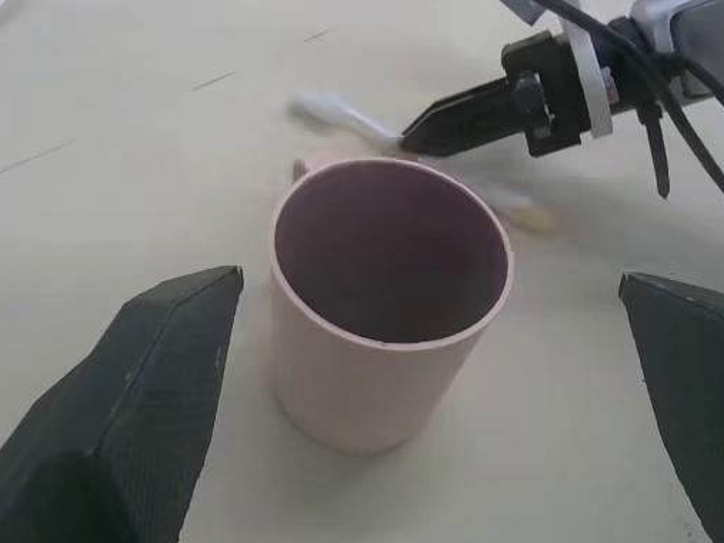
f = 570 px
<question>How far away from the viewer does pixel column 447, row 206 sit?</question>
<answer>20.3 centimetres</answer>
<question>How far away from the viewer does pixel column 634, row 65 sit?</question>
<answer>26.4 centimetres</answer>
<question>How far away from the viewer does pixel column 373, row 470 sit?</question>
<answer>22.9 centimetres</answer>
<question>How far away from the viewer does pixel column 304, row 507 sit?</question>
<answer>21.8 centimetres</answer>
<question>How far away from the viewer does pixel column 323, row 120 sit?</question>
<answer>36.0 centimetres</answer>
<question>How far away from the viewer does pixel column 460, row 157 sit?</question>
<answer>34.6 centimetres</answer>
